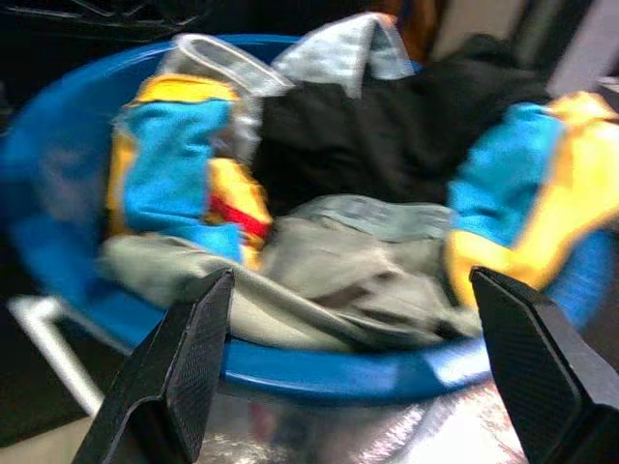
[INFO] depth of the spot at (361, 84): 28.3 centimeters
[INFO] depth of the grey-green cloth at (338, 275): 14.5 centimeters
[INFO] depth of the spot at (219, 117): 23.2 centimeters
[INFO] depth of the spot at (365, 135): 24.5 centimeters
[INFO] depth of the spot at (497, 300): 9.7 centimeters
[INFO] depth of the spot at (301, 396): 11.1 centimeters
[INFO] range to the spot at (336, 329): 12.4 centimeters
